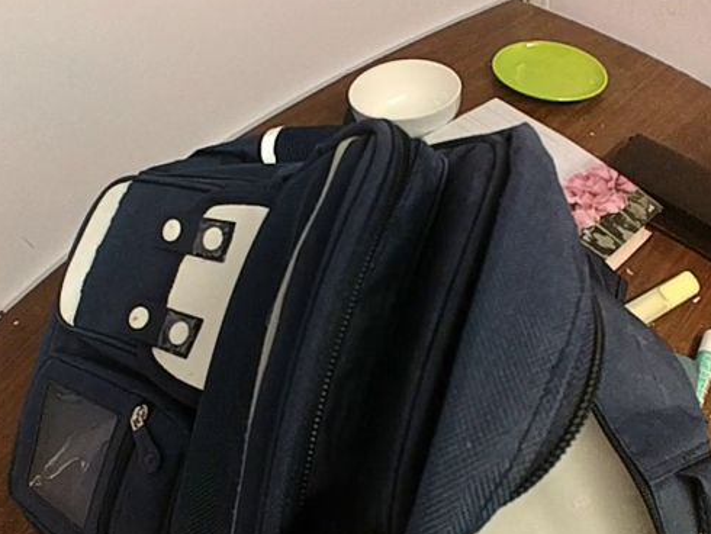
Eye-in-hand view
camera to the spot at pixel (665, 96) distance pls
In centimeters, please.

53.3 cm from the camera.

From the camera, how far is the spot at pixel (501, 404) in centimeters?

Depth: 7.5 cm.

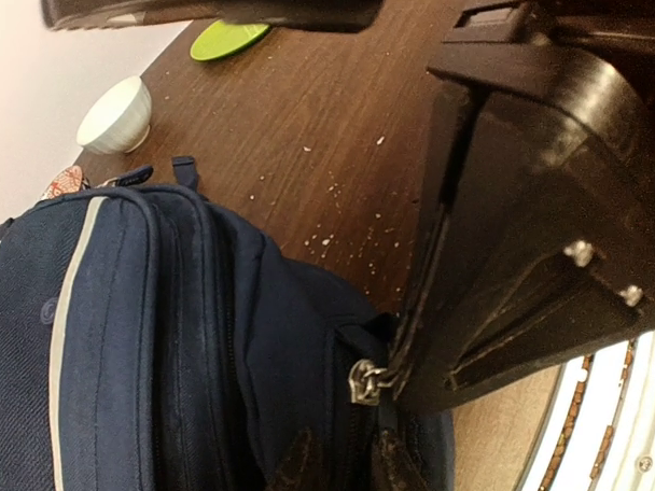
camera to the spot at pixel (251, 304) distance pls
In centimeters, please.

12.4 cm from the camera.

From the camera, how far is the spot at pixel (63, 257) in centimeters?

Depth: 14.7 cm.

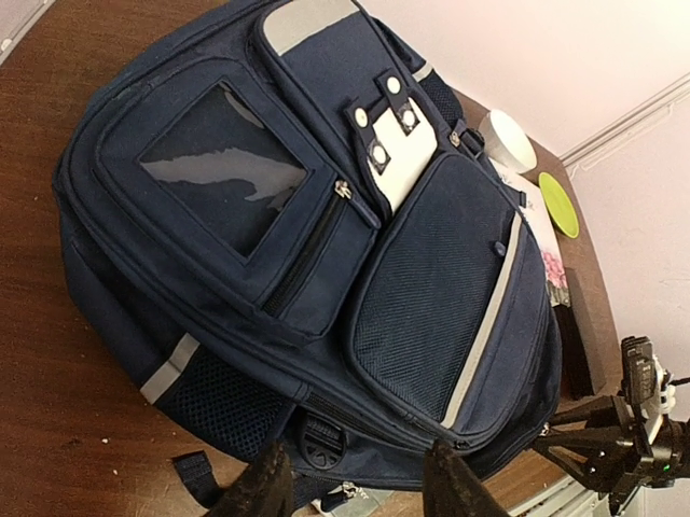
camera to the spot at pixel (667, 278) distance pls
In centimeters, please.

62.6 cm from the camera.

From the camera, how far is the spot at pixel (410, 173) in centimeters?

Depth: 29.1 cm.

